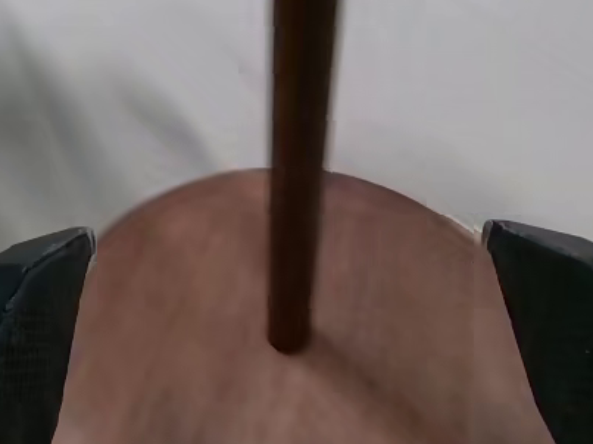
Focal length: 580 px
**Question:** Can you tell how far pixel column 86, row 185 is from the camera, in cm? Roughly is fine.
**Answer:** It's about 22 centimeters away.

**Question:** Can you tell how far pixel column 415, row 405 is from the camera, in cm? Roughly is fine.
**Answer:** It's about 15 centimeters away.

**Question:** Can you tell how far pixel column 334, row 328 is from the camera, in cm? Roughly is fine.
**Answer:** It's about 17 centimeters away.

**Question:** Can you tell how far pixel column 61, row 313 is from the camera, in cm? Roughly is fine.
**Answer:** It's about 8 centimeters away.

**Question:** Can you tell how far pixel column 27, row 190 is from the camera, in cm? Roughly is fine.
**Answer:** It's about 22 centimeters away.

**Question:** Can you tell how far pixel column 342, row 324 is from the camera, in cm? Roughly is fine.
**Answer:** It's about 17 centimeters away.

